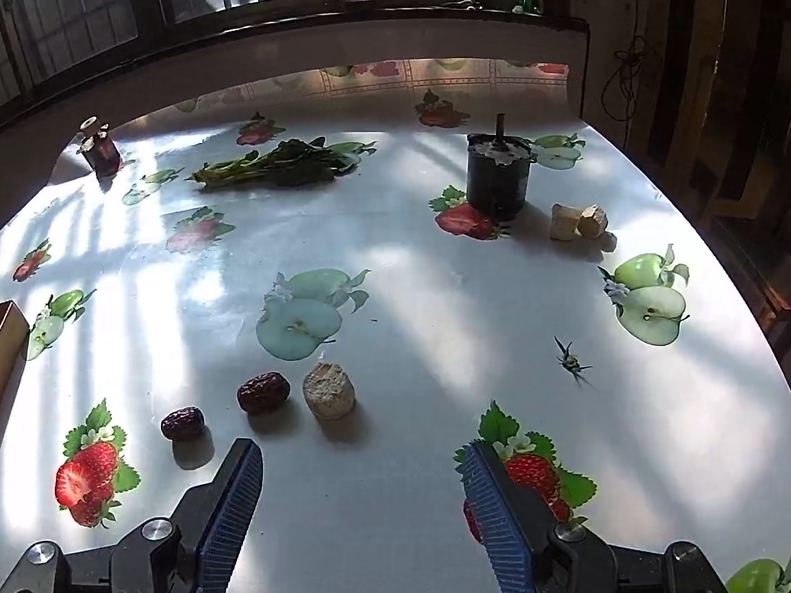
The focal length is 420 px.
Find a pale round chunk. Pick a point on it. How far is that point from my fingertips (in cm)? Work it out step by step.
Where the fingertips would meet: at (364, 453), depth ≈ 12.9 cm
Pale round chunk: at (328, 391), depth ≈ 23.0 cm
Forward = object depth - fingertip depth = 23.0 - 12.9 = 10.1 cm
Right of the fingertips ≈ -1.9 cm
Down from the fingertips ≈ -0.7 cm
Total distance = √(forward² + right² + down²) = √(10.1² + (-1.9)² + (-0.7)²) = 10.3 cm
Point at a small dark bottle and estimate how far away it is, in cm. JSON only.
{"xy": [101, 150], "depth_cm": 55.4}
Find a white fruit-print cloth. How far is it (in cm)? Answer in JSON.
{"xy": [402, 318], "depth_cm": 28.7}
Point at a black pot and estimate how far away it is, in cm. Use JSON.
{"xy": [498, 177], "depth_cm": 33.1}
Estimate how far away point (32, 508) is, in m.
0.207
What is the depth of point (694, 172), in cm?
86.1
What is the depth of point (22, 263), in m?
0.426
